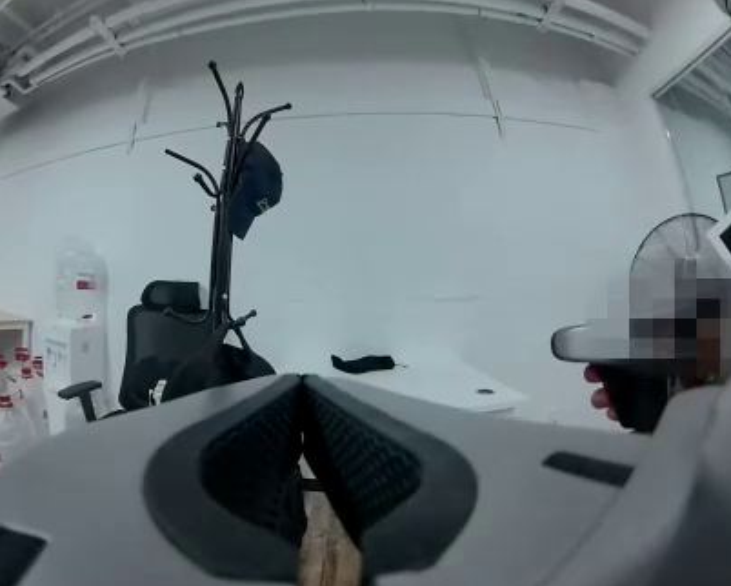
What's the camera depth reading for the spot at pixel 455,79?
4.8 ft
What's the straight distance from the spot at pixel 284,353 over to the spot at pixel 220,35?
7.6 ft
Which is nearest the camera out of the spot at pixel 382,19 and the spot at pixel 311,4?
the spot at pixel 311,4
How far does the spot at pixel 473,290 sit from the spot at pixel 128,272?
6.4 ft
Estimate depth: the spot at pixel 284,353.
4.4 ft
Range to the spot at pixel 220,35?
4.3 ft
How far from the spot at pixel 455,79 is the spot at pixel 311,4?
3.3 ft
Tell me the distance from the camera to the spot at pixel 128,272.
4.1 ft
